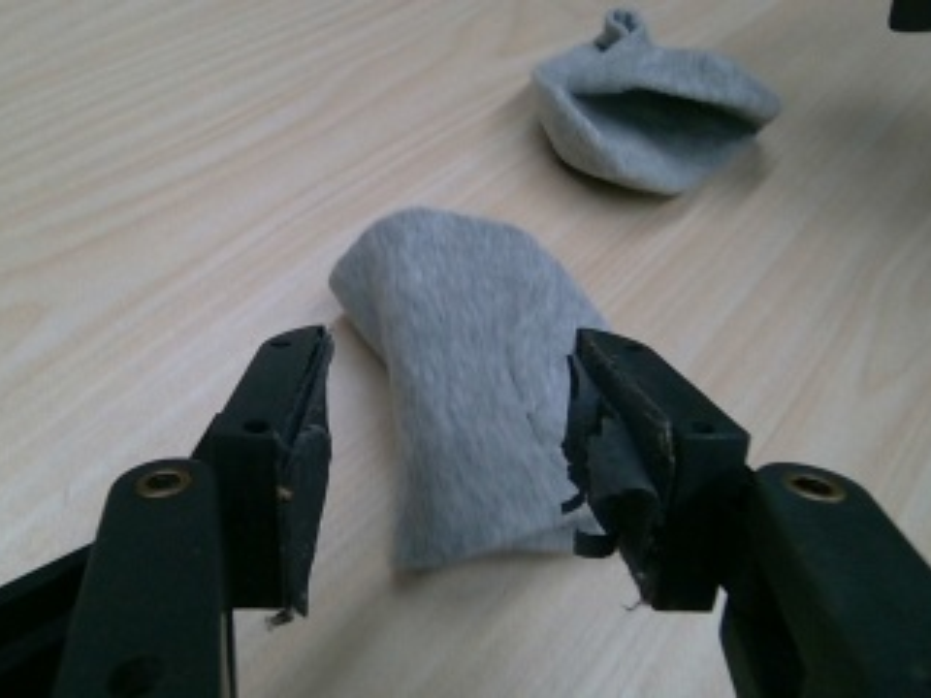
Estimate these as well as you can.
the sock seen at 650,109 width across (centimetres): 7.5
